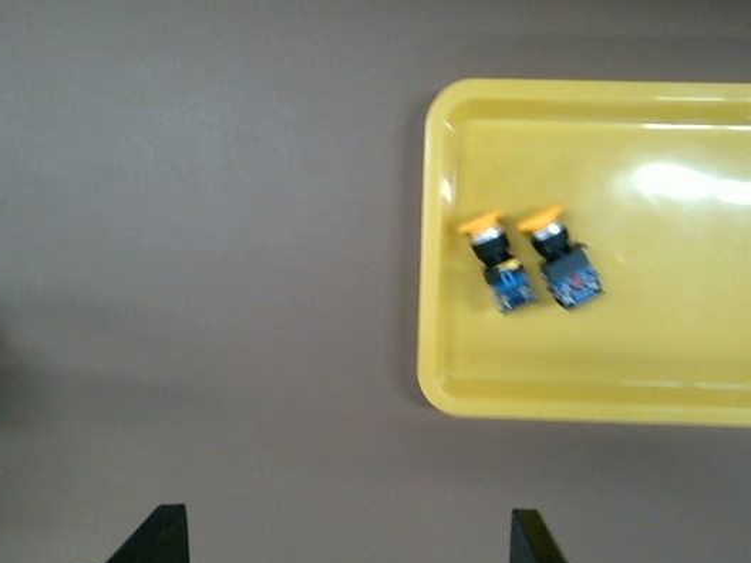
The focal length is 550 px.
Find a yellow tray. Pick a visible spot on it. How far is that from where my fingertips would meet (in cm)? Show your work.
Where the fingertips would meet: at (354, 521), depth ≈ 16.4 cm
Yellow tray: at (697, 189), depth ≈ 44.5 cm
Ahead = object depth - fingertip depth = 44.5 - 16.4 = 28.1 cm
Right of the fingertips ≈ 26.1 cm
Down from the fingertips ≈ -16.6 cm
Distance = √(ahead² + right² + down²) = √(28.1² + 26.1² + (-16.6)²) = 41.8 cm
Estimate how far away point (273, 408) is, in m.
0.49
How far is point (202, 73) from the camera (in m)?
0.45
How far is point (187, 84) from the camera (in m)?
0.45
